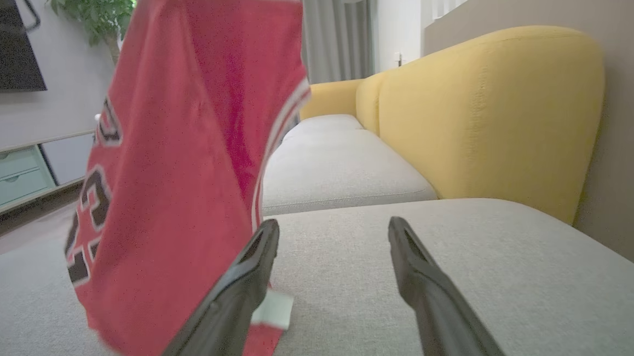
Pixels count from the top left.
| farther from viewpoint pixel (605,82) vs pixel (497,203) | Pixel (605,82). |
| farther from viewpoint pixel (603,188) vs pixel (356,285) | Pixel (603,188). |
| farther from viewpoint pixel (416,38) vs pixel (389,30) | Pixel (389,30). |
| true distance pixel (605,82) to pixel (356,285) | 72.5 cm. |
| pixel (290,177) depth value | 78.5 cm. |
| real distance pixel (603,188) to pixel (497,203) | 32.0 cm. |
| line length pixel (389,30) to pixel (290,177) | 232.9 cm. |
